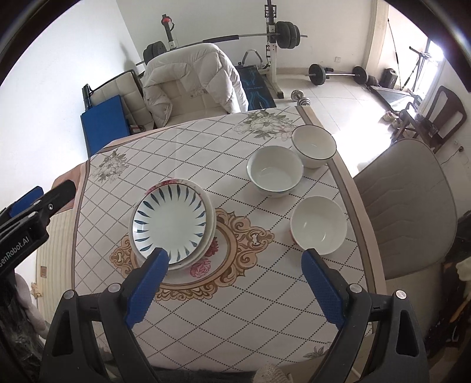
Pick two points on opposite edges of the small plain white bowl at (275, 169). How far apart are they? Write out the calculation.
Actual span: about 11.8 cm
Opposite edges: (255, 150), (292, 188)
Apparent span = sqrt((292 - 255)^2 + (188 - 150)^2) = 53 px
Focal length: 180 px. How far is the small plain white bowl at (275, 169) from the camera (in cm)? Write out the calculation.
Distance = focal length * actual span / apparent span = 180 * 11.8 / 53 = 40.1 cm
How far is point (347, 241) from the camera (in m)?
0.330
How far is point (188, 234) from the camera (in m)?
0.361
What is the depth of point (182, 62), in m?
0.740
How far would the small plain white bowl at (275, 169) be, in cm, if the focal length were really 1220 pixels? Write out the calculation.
Distance = focal length * actual span / apparent span = 1220 * 11.8 / 53 = 271.6 cm
